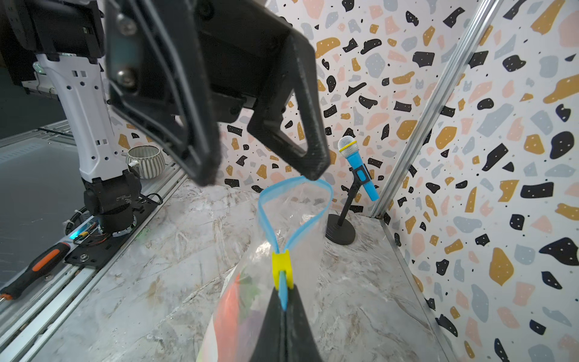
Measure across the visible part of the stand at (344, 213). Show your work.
True size ~ 21.6 cm
Edge pixels: (337, 243), (357, 168)
Apparent size = sqrt((357 - 337)**2 + (243 - 168)**2) = 78 px
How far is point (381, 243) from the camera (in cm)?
65.0
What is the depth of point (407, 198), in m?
0.68
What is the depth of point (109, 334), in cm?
32.5
